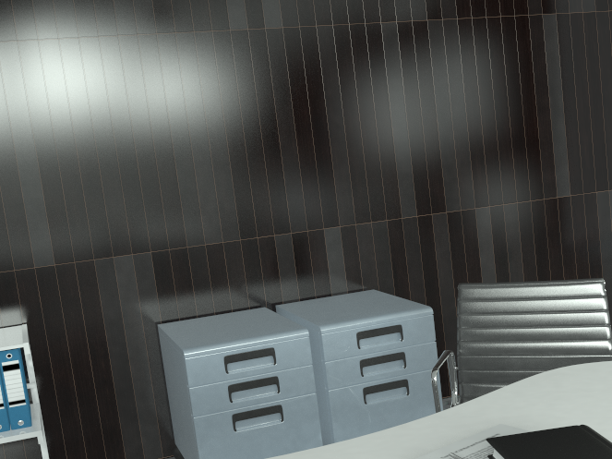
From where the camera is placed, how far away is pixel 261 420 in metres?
3.00

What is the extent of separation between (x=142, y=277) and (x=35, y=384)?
0.59 m

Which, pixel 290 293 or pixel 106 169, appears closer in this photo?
pixel 106 169

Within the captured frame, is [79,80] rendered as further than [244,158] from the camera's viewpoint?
No

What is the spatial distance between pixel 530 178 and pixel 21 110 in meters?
2.33

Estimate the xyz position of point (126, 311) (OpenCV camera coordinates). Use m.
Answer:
(-0.74, 0.34, 3.35)

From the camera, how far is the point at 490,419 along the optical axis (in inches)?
56.1

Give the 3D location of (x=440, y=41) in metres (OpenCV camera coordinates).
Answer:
(0.62, -0.86, 3.76)

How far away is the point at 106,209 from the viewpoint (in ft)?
10.8

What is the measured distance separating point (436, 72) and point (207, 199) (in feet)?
3.99

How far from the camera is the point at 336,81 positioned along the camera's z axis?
360 cm

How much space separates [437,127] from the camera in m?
3.77

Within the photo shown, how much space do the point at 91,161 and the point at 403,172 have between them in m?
1.38

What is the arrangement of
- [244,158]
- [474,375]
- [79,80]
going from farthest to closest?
[244,158]
[79,80]
[474,375]

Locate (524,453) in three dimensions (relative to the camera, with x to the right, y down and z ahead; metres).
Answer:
(0.31, 0.31, 1.15)

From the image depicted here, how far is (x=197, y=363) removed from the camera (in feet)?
9.43

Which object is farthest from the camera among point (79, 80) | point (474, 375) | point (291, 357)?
point (79, 80)

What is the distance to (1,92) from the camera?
10.3 ft

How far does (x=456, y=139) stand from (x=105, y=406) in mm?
1960

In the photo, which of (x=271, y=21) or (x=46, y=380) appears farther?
(x=271, y=21)

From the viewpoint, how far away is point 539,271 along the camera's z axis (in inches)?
158

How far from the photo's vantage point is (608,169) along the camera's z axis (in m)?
4.11

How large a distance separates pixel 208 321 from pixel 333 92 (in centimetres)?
114
